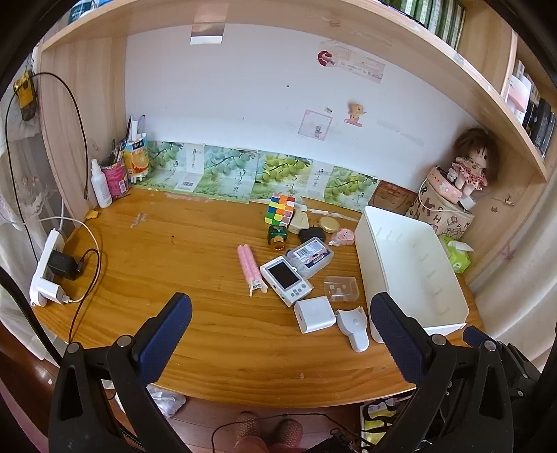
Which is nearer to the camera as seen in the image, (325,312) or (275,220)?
(325,312)

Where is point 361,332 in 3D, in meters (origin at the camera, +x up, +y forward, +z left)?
(-0.178, 0.332, -0.147)

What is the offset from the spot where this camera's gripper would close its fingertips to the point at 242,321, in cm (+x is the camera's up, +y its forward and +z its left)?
(-11.2, 20.0, 6.0)

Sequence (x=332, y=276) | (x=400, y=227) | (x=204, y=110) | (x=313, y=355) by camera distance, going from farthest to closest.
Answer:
(x=400, y=227)
(x=204, y=110)
(x=332, y=276)
(x=313, y=355)

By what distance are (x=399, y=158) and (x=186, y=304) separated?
2.155 ft

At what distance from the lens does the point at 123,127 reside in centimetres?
45.3

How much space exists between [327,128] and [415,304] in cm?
49.5

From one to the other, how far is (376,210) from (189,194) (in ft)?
1.59

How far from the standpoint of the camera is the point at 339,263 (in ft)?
1.52

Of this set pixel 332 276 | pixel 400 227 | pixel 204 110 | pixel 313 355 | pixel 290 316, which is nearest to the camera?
pixel 313 355

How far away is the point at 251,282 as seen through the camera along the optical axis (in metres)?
0.36

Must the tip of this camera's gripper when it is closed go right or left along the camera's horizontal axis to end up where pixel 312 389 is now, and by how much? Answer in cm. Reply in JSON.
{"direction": "right", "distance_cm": 5.2}

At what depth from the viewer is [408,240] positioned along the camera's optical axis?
0.56 metres

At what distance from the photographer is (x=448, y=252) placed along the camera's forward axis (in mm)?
493

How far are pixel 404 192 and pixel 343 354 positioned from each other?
55.7 centimetres

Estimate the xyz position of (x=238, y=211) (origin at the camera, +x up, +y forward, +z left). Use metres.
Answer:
(0.053, 0.518, 0.099)

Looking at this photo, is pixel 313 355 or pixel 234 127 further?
pixel 234 127

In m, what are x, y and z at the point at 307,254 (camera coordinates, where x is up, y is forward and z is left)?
(-0.043, 0.417, -0.056)

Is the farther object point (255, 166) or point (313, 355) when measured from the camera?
point (255, 166)

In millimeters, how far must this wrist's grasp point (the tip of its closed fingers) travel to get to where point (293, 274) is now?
263

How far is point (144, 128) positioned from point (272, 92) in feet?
1.26

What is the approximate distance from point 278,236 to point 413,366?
388mm

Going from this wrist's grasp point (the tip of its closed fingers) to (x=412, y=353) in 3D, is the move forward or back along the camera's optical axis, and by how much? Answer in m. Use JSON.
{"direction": "back", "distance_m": 0.070}

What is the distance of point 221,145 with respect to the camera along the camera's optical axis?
1.781ft

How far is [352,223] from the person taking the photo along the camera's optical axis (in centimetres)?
57.9

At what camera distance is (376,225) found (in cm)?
53.1

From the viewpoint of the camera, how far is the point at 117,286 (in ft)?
1.01
